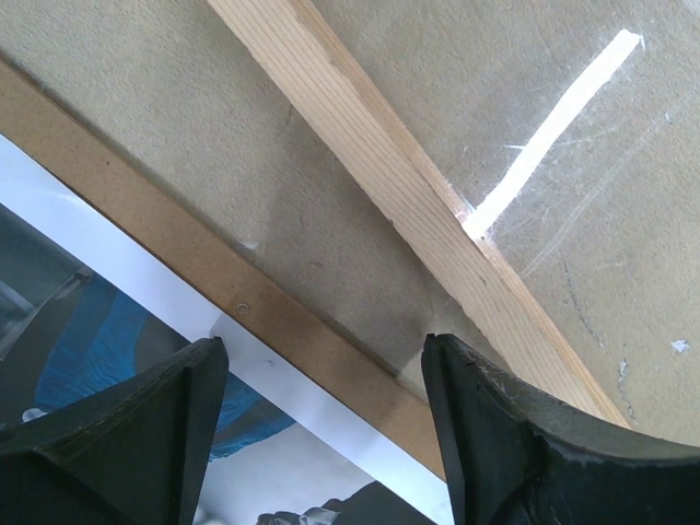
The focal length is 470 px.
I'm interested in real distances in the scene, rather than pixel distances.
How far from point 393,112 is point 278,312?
0.071 meters

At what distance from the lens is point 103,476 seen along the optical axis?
7.6cm

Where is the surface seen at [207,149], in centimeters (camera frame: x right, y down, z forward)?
(-4.1, -3.2, 13.4)

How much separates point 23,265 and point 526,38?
16.1 centimetres

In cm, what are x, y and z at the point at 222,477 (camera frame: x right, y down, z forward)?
(-4.6, 7.8, 16.9)

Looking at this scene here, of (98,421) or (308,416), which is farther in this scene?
(308,416)

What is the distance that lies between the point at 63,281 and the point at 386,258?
9.9 centimetres

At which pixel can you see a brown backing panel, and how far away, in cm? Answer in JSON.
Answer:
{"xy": [189, 257], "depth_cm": 14.4}

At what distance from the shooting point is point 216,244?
143 mm

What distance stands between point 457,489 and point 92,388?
11.9 cm

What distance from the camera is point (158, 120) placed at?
0.431 ft

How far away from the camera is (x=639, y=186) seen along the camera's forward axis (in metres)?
0.146

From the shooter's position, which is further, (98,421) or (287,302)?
(287,302)

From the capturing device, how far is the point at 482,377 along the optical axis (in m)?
0.103

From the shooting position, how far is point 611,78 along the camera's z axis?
0.135 metres

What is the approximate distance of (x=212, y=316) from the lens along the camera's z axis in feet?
0.489

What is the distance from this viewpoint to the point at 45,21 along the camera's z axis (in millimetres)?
122

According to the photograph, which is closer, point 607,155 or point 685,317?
point 607,155
